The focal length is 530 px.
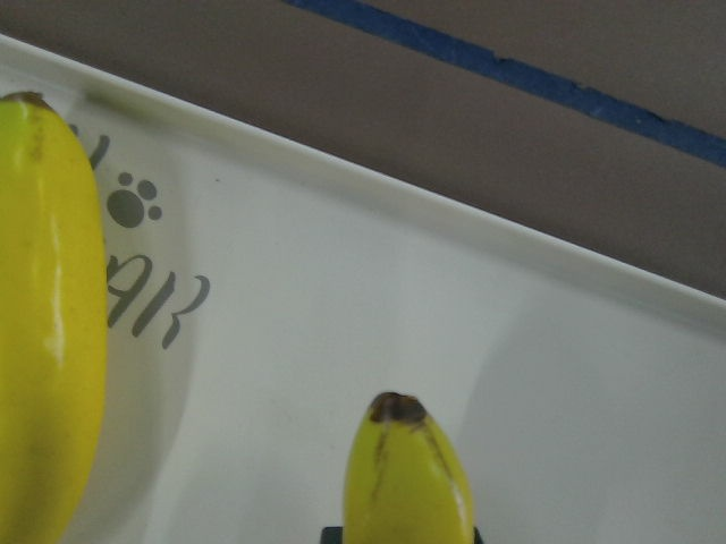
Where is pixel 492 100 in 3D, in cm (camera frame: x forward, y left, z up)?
(19.4, -4.7, 6.4)

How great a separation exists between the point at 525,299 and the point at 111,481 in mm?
162

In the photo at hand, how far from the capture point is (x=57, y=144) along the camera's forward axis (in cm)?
16.4

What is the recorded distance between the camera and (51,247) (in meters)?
0.16

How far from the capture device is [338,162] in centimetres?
18.6

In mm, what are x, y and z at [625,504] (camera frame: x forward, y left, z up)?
(191, -95, -83)

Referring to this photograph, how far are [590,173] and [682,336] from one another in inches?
2.66

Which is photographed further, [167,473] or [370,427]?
[167,473]

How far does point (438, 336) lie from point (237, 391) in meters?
0.07

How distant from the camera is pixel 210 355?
0.621 ft

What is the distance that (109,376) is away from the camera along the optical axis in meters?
0.19

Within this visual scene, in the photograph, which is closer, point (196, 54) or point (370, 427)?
point (370, 427)

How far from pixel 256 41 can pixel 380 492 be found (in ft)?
0.52

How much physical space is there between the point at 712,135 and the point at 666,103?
0.02 m

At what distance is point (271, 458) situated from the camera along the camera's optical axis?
18.9 centimetres

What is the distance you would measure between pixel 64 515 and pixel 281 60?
16.9 cm

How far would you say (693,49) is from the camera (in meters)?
0.20

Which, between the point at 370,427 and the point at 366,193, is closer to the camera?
the point at 370,427

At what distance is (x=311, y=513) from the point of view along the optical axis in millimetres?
189

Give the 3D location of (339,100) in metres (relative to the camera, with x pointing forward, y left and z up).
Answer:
(0.193, 0.009, 0.064)

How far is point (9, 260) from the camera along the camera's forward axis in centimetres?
15.5
